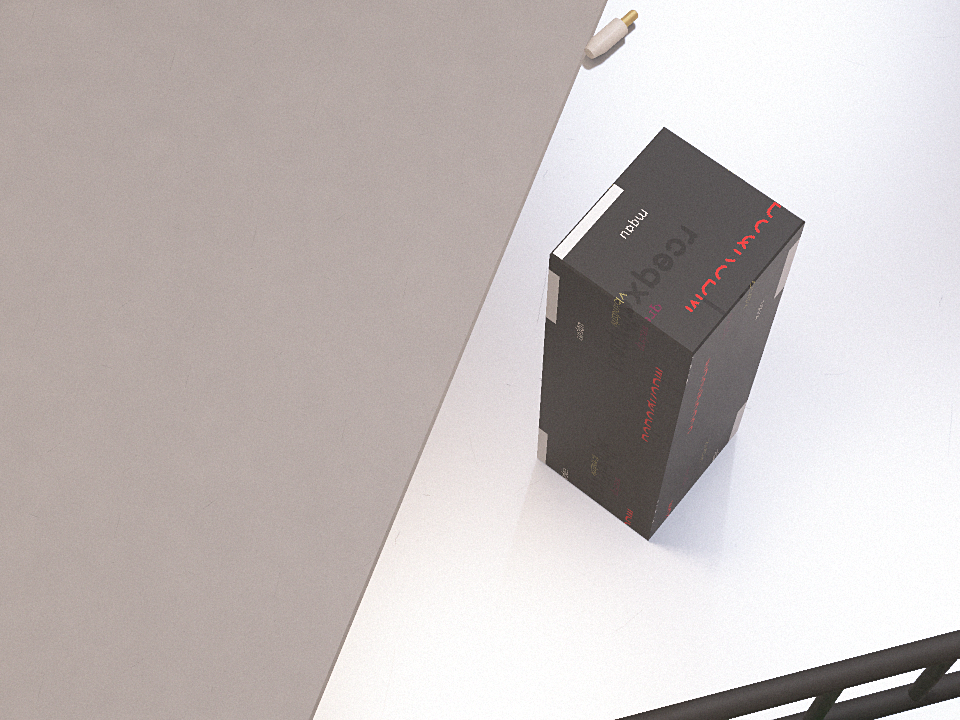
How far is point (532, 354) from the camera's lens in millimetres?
866

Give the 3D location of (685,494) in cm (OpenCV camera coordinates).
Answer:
(9.3, 6.1, 83.5)

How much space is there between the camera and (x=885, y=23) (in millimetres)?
941

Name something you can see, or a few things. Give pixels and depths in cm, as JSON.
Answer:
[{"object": "box", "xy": [658, 328], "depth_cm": 64.8}]

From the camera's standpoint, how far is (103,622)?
164.6cm

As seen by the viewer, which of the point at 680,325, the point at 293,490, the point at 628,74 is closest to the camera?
the point at 680,325

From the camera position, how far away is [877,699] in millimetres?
786

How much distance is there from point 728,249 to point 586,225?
51 millimetres

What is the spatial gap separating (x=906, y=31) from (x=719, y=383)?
302 millimetres

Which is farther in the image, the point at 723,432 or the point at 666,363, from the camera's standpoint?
the point at 723,432

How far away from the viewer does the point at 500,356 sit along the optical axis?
86.6cm

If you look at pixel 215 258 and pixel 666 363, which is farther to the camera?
pixel 215 258

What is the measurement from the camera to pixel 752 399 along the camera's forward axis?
0.857 metres

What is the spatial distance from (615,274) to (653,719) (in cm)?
17.3

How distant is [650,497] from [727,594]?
6.9 centimetres

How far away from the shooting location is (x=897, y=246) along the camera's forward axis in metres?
0.889

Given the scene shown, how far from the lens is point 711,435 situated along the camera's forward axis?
79.2 centimetres

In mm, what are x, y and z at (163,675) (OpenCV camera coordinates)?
(-278, 277, 1626)
